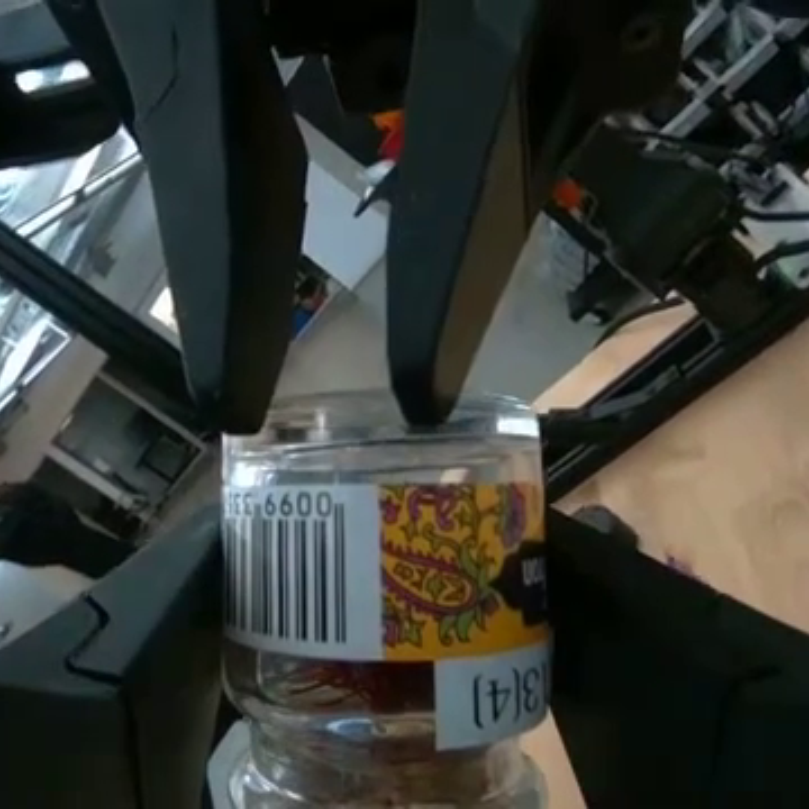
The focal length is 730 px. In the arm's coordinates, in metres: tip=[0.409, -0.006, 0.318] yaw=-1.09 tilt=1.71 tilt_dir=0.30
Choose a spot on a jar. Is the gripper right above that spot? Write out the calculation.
Jar: pixel (389, 637)
Spot straight below the gripper: (370, 533)
Offset right in the picture ≈ -0.002 m
Offset up in the picture ≈ -0.032 m
Picture right, in the arm's axes = (cos(yaw), sin(yaw)) = (cos(-1.09), sin(-1.09)) = (0.462, -0.887)
Picture up, in the arm's axes = (-sin(yaw), cos(yaw)) = (0.887, 0.462)
Move = offset right × picture right + offset up × picture up = -0.002 × (0.462, -0.887) + (-0.032) × (0.887, 0.462) = (-0.029, -0.013) m
Target = tip + move = (0.409, -0.006) + (-0.029, -0.013) = (0.380, -0.019) m
Length of the move = √((-0.029)² + (-0.013)²) = 0.032 m
Lined up (within 0.02 m)? 0.032 ≥ 0.02, so no
